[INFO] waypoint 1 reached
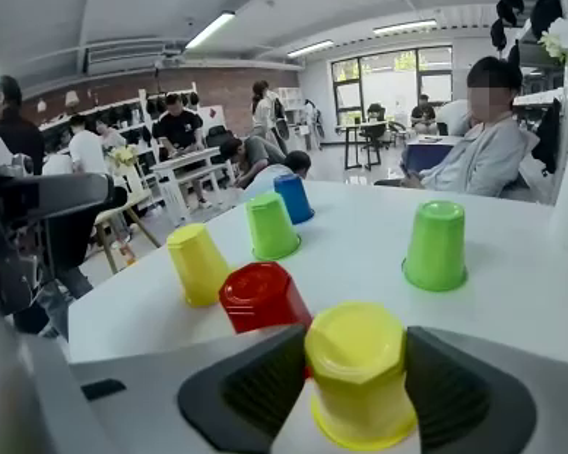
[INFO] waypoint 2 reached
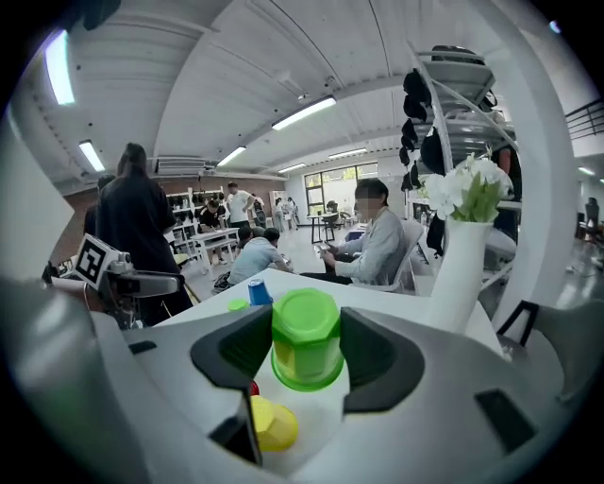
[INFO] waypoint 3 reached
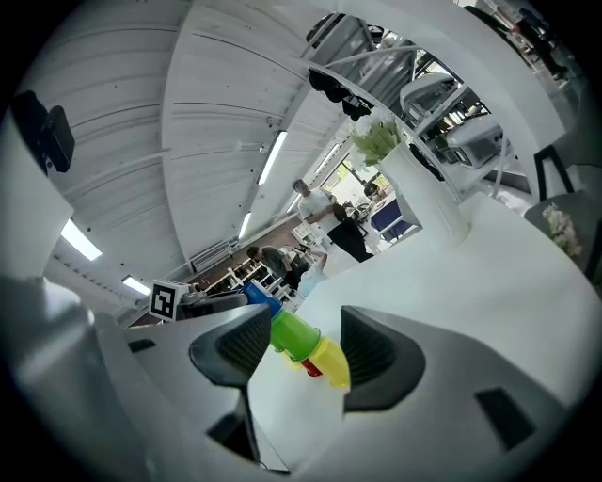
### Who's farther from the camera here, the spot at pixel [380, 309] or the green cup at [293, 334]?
Out of the spot at pixel [380, 309] and the green cup at [293, 334], the one further from the camera is the spot at pixel [380, 309].

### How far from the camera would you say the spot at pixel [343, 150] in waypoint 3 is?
The distance from the camera to the spot at pixel [343, 150] in waypoint 3 comes out to 4118 mm.

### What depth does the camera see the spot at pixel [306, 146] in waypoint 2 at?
The z-distance from the camera to the spot at pixel [306, 146] in waypoint 2 is 3902 mm.

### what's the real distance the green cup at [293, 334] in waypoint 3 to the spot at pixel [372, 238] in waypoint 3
The vector from the green cup at [293, 334] in waypoint 3 to the spot at pixel [372, 238] in waypoint 3 has a length of 3406 mm.

